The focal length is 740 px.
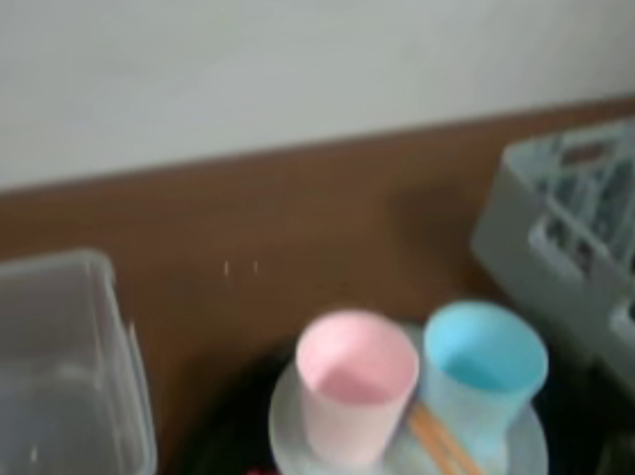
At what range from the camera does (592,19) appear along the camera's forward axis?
856 millimetres

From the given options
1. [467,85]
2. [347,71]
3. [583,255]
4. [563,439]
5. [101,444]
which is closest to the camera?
[101,444]

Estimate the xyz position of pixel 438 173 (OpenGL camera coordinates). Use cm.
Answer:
(12.5, 6.8, -79.8)

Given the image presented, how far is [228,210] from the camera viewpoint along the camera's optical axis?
0.723 meters

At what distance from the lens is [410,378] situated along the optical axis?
47.1 centimetres

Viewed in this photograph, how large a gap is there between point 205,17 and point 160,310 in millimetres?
276

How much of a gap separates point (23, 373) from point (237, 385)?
164 mm

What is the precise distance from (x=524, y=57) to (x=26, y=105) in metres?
0.546

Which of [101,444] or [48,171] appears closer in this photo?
[101,444]

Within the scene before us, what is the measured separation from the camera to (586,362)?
61.0cm

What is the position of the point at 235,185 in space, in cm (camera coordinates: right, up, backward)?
(-8.6, 5.4, -75.6)

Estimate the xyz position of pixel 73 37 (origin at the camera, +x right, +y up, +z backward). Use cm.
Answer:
(-22.0, 18.1, -64.2)

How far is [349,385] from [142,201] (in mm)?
321

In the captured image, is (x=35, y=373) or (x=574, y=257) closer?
(x=35, y=373)

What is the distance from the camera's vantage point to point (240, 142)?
0.786 m

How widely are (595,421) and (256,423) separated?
0.247 meters

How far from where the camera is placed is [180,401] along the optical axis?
0.548 metres

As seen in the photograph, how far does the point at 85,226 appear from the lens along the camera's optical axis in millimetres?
688

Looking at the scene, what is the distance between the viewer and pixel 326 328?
0.496 metres

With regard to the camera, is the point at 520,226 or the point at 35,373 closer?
the point at 35,373

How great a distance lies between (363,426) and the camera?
464mm

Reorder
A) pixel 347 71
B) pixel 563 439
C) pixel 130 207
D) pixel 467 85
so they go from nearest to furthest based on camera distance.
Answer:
pixel 563 439
pixel 130 207
pixel 347 71
pixel 467 85

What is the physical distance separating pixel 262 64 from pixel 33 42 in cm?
22.3
